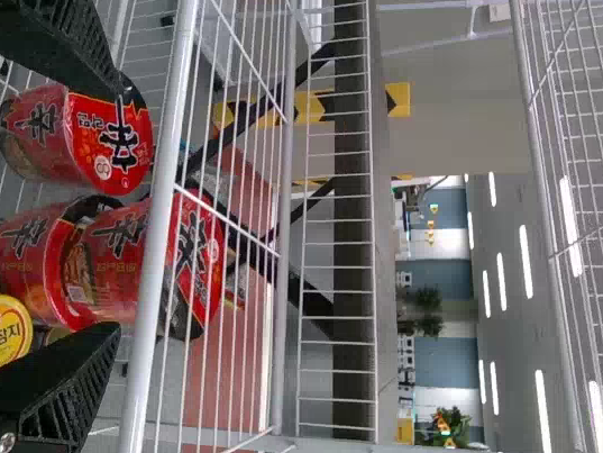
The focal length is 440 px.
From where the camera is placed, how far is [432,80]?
1610 millimetres

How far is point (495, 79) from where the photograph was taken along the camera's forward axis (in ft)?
5.052

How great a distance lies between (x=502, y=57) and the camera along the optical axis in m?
1.552

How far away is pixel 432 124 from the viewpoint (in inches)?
68.63

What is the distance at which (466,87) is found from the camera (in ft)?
5.136

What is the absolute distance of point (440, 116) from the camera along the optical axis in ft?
5.541
